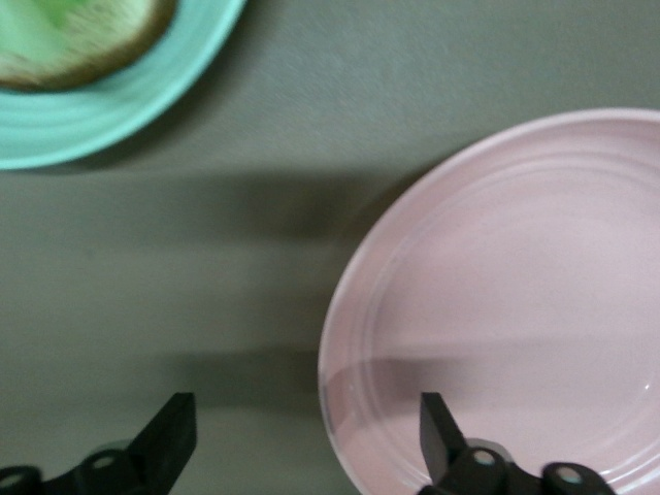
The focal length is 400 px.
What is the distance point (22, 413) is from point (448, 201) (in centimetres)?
21.8

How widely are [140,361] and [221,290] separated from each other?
0.052 metres

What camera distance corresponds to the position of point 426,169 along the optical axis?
0.522 ft

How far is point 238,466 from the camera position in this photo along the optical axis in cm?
19.5

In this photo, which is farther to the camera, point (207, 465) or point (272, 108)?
point (207, 465)

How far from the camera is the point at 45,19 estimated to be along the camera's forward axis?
0.114 m

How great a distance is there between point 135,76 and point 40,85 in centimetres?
3.2

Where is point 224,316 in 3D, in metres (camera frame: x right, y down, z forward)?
(-0.048, 0.028, 0.175)

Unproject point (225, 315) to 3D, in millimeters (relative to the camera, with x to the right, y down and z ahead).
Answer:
(-47, 28, 175)

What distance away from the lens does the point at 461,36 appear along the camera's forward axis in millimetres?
146

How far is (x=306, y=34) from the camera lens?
0.480 feet

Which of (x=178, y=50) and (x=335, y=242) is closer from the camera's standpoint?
(x=178, y=50)

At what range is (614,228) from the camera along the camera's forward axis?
0.162 meters

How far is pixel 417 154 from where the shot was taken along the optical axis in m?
0.157

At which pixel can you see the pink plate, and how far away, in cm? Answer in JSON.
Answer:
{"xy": [515, 310], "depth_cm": 17.2}

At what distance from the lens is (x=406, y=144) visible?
6.16 inches

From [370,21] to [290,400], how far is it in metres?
0.163

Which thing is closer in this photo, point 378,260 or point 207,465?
point 378,260
